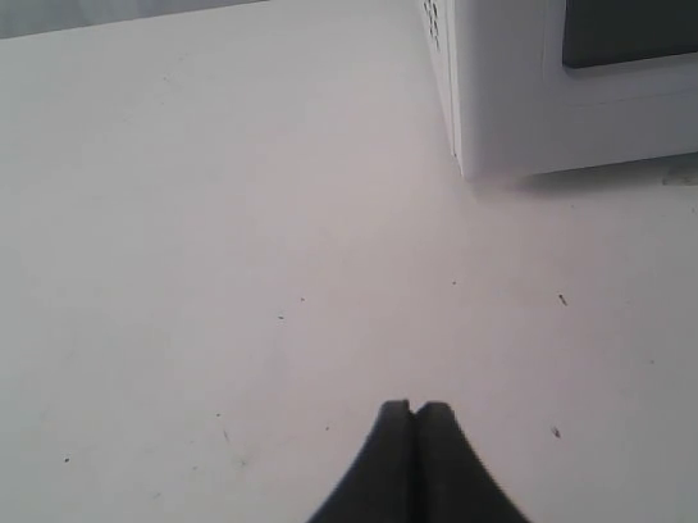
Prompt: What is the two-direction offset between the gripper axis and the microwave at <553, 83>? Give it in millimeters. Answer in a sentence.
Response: It's 73 millimeters to the right and 52 millimeters up in the gripper's frame.

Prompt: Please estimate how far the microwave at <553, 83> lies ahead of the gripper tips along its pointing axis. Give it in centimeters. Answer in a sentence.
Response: Only counting the approach direction, the microwave at <553, 83> is forward of the fingertip plane by 23.9 centimeters.

